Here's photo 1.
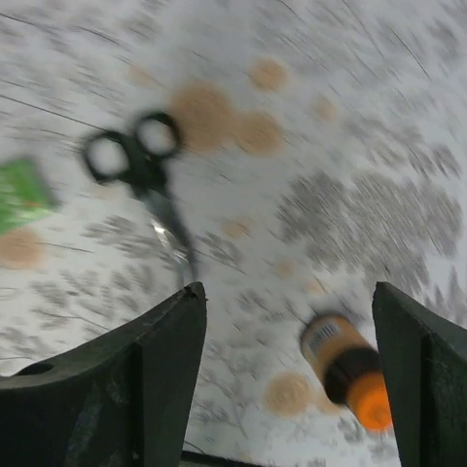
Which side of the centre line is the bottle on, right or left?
right
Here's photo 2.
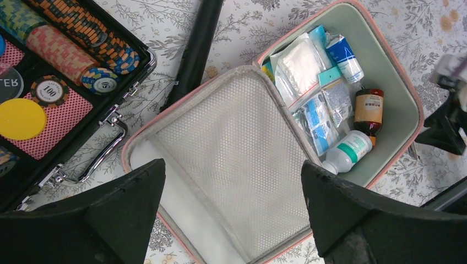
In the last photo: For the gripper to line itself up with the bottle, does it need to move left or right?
right
